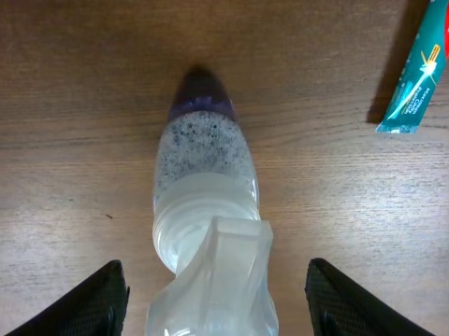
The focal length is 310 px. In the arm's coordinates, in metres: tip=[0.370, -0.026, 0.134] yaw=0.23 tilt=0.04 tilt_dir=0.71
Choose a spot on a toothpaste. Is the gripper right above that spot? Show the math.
Toothpaste: pixel (444, 19)
Where the gripper would land: (211, 131)
Gap right in the image ≈ 0.141 m
Gap up in the image ≈ 0.078 m
Image right, in the arm's axes = (cos(yaw), sin(yaw)) = (cos(0.23), sin(0.23)) = (0.974, 0.228)
Image up, in the arm's axes = (-sin(yaw), cos(yaw)) = (-0.228, 0.974)
Move = gap right · image right + gap up · image up = 0.141 · (0.974, 0.228) + 0.078 · (-0.228, 0.974) = (0.120, 0.108) m
New position = tip + move = (0.370, -0.026) + (0.120, 0.108) = (0.490, 0.082) m
Distance to move = √(0.120² + 0.108²) = 0.161 m
Lined up (within 0.02 m)? 0.161 ≥ 0.02, so no
